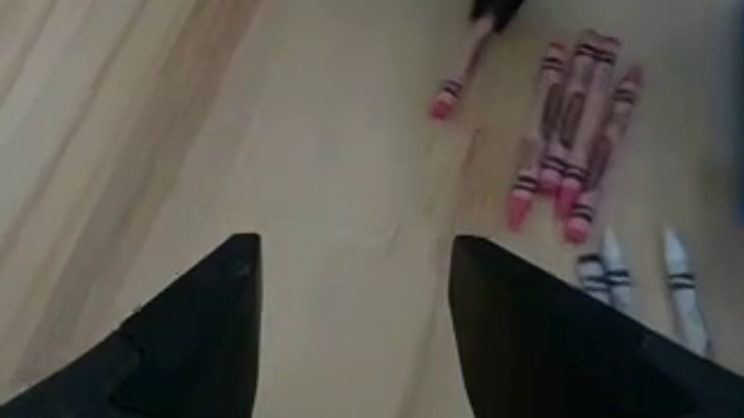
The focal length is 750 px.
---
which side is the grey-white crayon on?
Right

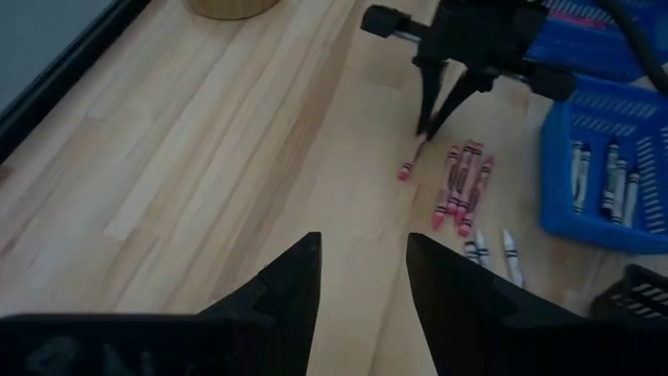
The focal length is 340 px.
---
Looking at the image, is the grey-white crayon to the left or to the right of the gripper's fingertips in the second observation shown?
Right

